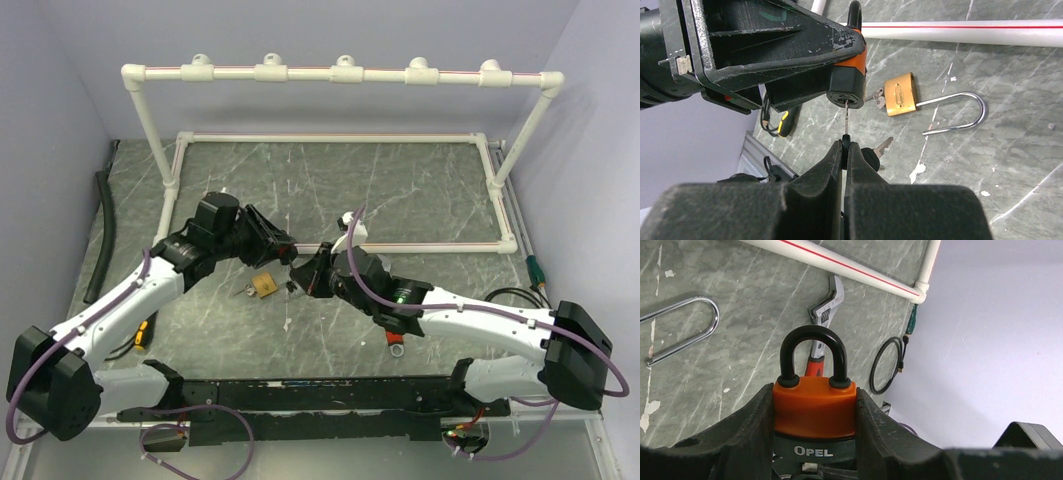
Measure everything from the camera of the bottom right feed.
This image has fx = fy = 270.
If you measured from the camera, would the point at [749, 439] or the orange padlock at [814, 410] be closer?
the point at [749, 439]

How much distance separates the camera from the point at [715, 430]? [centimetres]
~8.4cm

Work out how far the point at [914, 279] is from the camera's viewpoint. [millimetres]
~660mm

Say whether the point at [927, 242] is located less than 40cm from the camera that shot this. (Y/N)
N

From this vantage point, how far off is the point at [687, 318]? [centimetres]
~24.6cm

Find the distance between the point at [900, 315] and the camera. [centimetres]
~66.6cm

